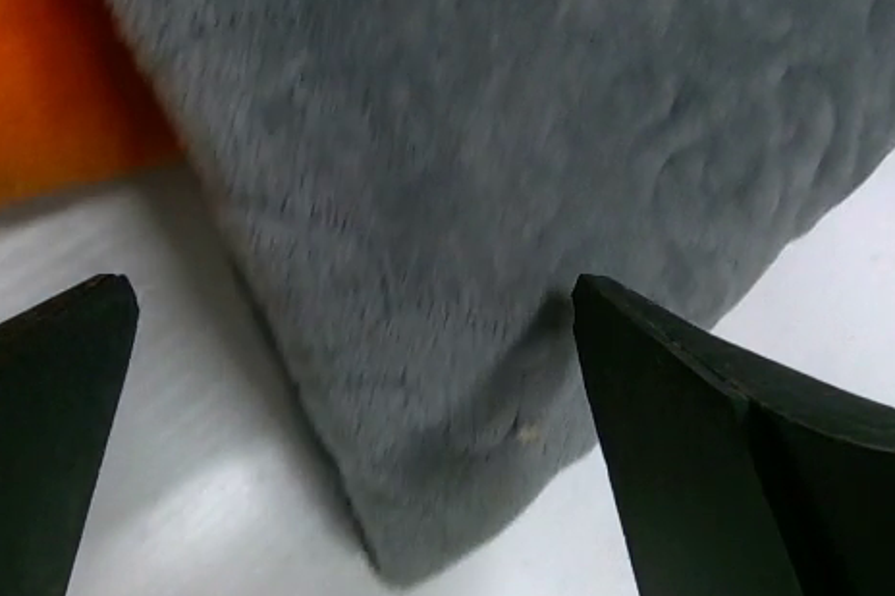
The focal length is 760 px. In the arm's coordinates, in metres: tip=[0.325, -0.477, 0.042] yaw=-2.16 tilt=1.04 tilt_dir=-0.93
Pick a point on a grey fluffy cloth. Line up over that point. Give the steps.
Grey fluffy cloth: at (531, 24)
Spot straight below the gripper: (351, 289)
Error right in the image ≈ 0.024 m
Error up in the image ≈ 0.050 m
Image right, in the arm's axes = (cos(yaw), sin(yaw)) = (cos(-2.16), sin(-2.16)) = (-0.556, -0.831)
Image up, in the arm's axes = (-sin(yaw), cos(yaw)) = (0.831, -0.556)
Move = error right · image right + error up · image up = 0.024 · (-0.556, -0.831) + 0.050 · (0.831, -0.556) = (0.028, -0.048) m
Target = tip + move = (0.325, -0.477) + (0.028, -0.048) = (0.353, -0.525) m
Distance to move = √(0.028² + (-0.048)²) = 0.056 m
Lined up to begin with (within 0.02 m)? 0.056 ≥ 0.02, so no
